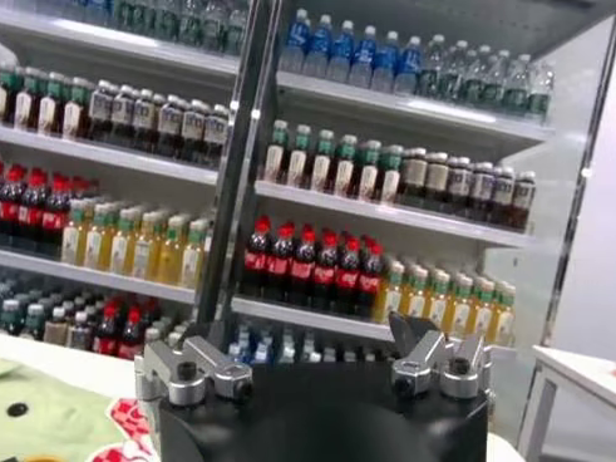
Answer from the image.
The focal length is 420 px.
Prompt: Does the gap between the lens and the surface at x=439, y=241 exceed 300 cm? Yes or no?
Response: no

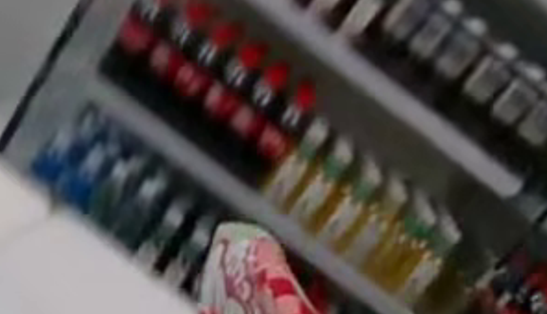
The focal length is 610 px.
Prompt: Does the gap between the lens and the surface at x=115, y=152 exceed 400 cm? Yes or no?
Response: no

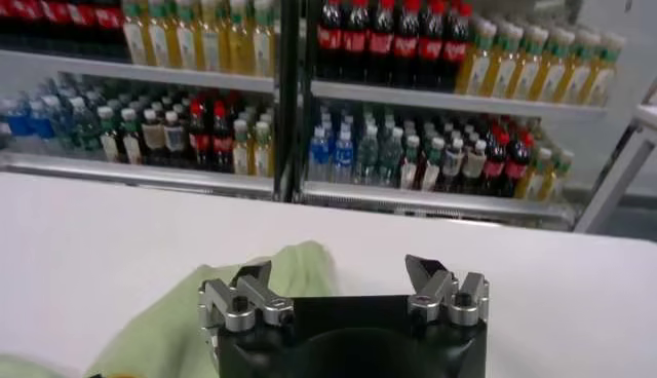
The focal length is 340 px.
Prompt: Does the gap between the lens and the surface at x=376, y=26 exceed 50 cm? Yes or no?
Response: yes

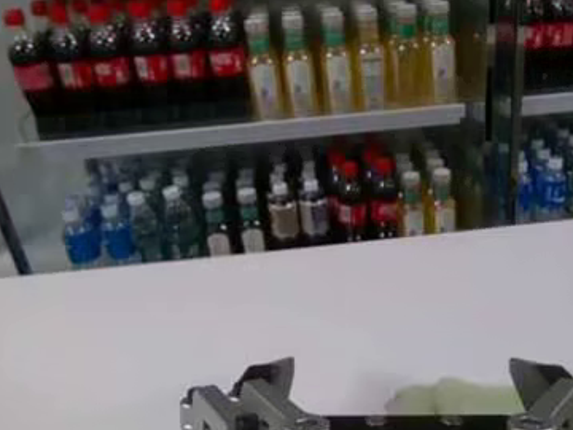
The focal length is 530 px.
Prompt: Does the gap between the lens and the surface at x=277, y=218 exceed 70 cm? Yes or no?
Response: yes

